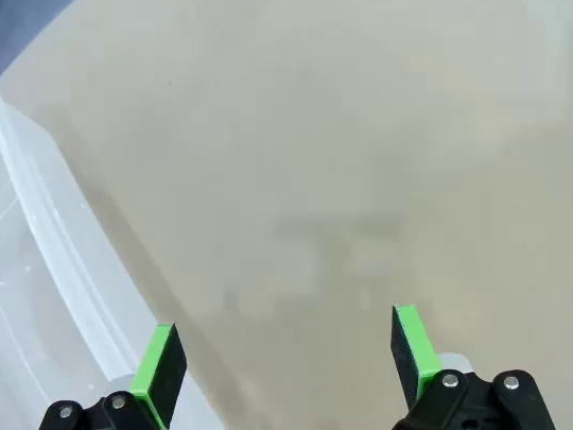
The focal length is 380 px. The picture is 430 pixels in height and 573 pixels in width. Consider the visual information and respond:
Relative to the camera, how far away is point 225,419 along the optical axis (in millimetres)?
243

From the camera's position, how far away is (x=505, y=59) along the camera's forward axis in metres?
0.244

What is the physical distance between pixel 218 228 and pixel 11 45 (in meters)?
1.653

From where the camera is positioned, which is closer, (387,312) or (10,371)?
(387,312)

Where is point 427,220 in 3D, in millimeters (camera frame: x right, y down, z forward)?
(92, 4, 241)

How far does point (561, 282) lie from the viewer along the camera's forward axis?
0.222 m

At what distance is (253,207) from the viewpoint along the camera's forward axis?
10.14 inches

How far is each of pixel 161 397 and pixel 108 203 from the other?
20.1 centimetres

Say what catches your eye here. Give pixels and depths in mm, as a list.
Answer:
- box (35,198): 173 mm

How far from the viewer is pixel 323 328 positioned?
0.795 ft

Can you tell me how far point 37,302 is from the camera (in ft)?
0.891

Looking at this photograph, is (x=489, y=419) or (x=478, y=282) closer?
(x=489, y=419)

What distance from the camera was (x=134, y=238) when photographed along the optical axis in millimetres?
267

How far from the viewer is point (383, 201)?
0.809 feet

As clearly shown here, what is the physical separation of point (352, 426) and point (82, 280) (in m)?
0.193

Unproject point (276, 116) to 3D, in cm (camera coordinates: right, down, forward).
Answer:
(-0.7, -6.9, 26.3)

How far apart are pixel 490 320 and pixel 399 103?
0.161m

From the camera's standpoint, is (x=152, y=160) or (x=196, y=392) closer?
(x=196, y=392)
